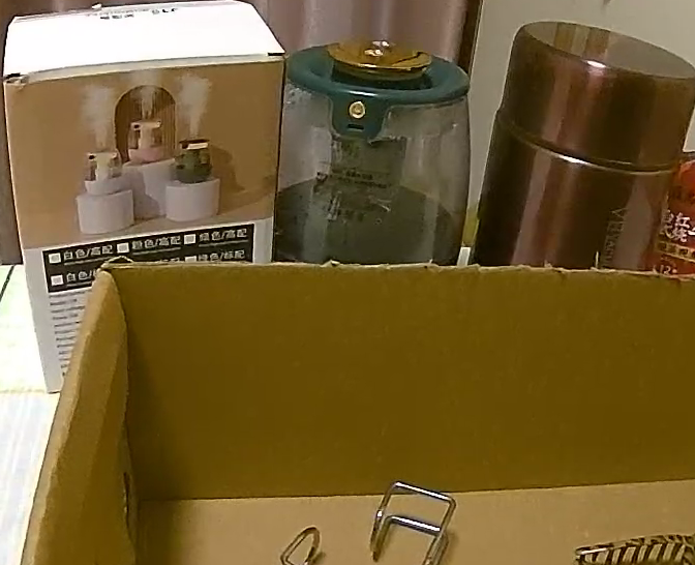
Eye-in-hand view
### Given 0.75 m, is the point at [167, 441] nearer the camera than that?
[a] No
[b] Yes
b

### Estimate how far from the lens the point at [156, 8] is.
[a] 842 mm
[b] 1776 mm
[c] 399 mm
c

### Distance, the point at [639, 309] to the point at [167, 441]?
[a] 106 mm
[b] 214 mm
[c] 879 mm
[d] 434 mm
b

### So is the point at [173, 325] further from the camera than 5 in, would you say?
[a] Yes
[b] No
a

